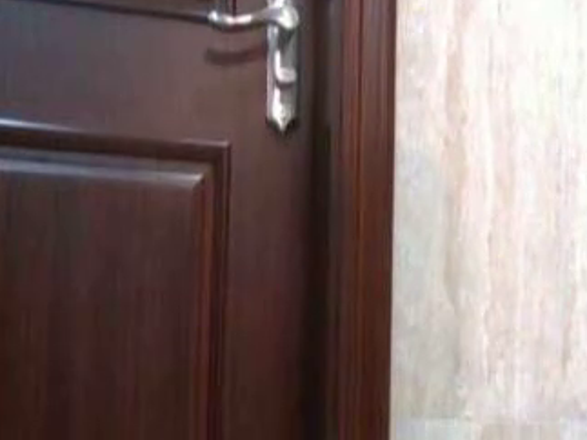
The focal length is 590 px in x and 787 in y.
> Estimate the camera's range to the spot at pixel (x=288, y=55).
The depth is 82.4 cm.
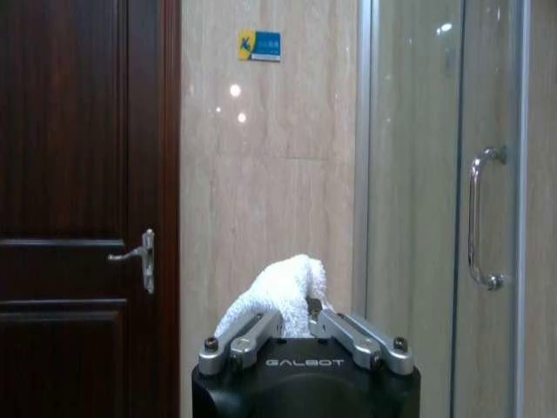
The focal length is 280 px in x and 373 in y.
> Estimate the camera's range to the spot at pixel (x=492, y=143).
The depth is 43.2 cm.
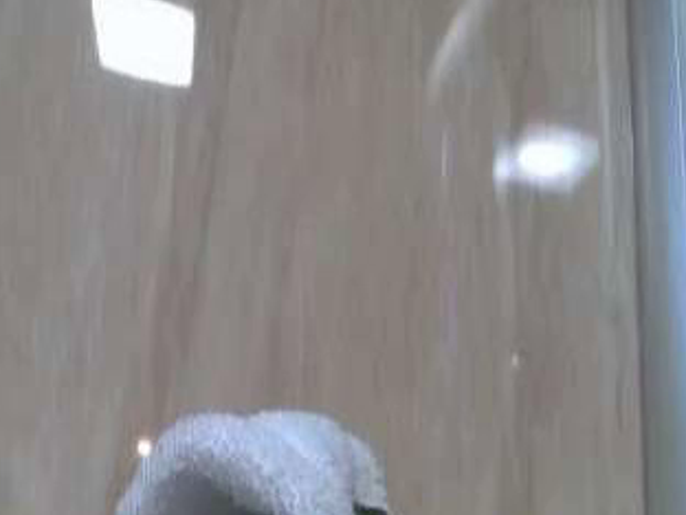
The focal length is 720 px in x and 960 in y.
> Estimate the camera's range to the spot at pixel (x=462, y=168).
The depth is 43.5 cm.
